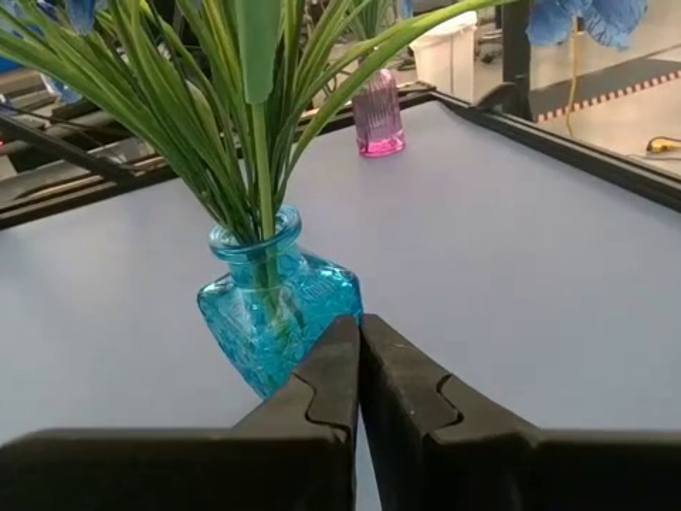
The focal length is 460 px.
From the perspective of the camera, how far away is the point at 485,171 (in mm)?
523

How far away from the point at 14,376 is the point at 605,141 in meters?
2.72

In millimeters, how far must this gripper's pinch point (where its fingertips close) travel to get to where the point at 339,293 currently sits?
121

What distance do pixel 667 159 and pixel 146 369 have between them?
2.47m

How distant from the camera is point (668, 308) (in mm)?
301

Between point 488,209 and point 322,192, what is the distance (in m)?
0.20

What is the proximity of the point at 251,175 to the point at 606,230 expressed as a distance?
1.037ft

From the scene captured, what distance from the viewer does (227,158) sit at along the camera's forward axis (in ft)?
0.63

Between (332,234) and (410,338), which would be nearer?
(410,338)

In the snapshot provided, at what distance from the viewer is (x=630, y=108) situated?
2.72 metres

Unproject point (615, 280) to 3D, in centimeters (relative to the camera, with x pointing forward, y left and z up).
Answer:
(33.3, -19.4, -1.8)

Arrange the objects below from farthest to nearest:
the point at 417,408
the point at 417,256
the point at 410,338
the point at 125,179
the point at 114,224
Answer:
1. the point at 125,179
2. the point at 114,224
3. the point at 417,256
4. the point at 410,338
5. the point at 417,408

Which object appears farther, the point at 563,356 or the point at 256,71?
the point at 563,356

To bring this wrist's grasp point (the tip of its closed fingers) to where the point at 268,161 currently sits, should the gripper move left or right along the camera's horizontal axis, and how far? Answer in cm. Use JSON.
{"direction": "left", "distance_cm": 3.6}

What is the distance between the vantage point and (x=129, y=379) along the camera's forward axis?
338 millimetres

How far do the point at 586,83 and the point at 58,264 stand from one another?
356.9cm

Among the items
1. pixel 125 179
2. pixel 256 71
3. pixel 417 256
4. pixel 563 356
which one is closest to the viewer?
pixel 256 71

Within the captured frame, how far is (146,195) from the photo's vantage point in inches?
26.71

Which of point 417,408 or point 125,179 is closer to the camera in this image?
point 417,408

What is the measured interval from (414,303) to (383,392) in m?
0.28

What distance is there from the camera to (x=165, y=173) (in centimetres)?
71.8

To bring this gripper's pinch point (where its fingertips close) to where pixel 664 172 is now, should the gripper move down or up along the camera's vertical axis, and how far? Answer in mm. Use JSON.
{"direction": "up", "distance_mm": 91}

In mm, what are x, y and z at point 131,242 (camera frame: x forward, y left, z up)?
(547, 256, 16)

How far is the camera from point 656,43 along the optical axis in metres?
3.49

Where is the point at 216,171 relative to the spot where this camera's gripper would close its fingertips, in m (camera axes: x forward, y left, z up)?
(0.082, 0.057, 0.054)

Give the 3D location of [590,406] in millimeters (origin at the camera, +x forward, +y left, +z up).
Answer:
(252, -134, -81)

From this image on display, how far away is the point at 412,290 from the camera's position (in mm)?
367
